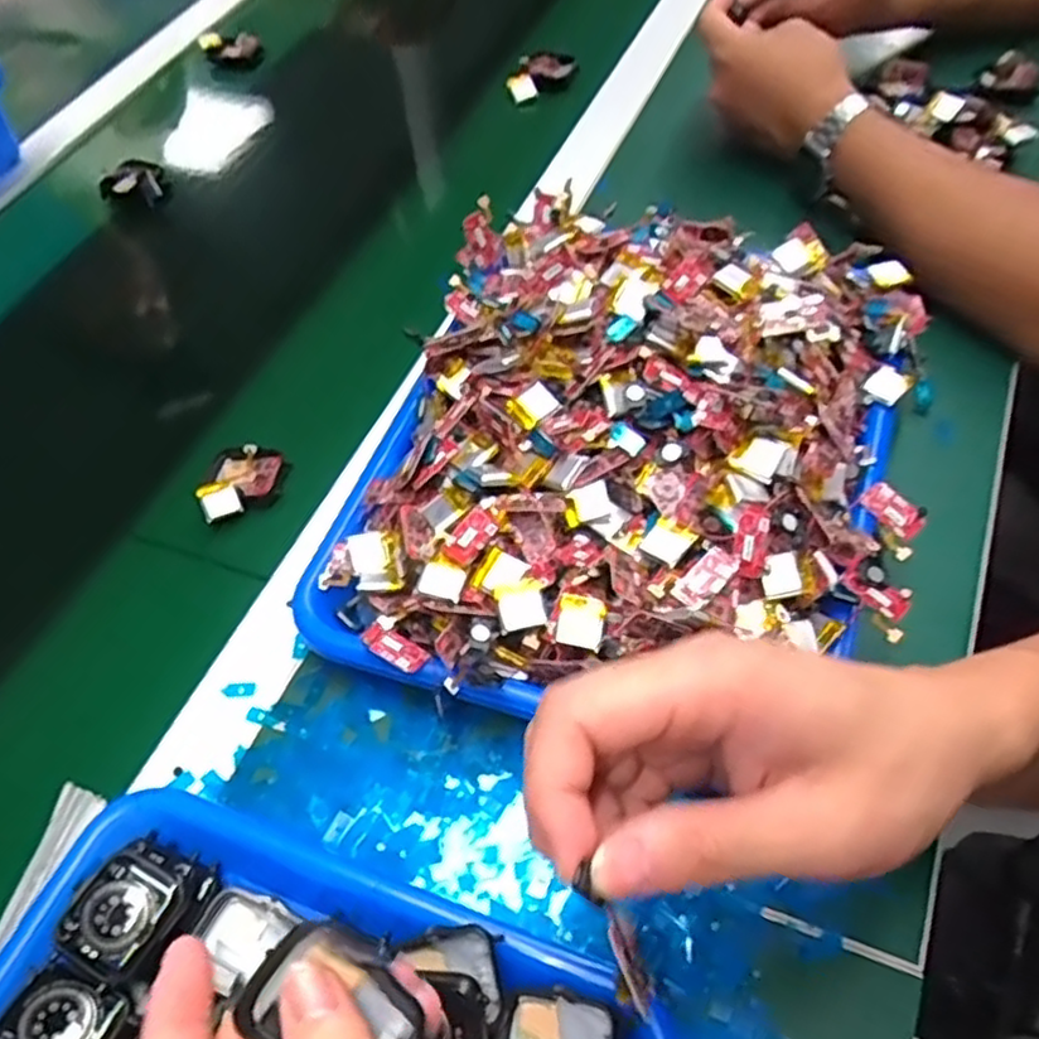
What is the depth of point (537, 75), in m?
0.671
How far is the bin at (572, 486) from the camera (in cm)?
41.2
